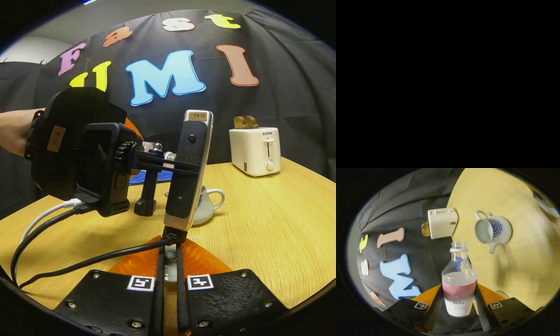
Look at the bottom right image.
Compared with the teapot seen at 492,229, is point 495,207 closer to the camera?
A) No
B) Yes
A

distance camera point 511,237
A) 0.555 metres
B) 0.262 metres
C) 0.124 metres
C

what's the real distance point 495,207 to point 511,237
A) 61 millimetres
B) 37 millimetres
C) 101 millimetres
C

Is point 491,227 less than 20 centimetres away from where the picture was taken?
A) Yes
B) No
A

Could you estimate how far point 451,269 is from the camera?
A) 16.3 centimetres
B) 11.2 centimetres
B

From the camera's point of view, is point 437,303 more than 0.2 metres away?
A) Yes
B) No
B

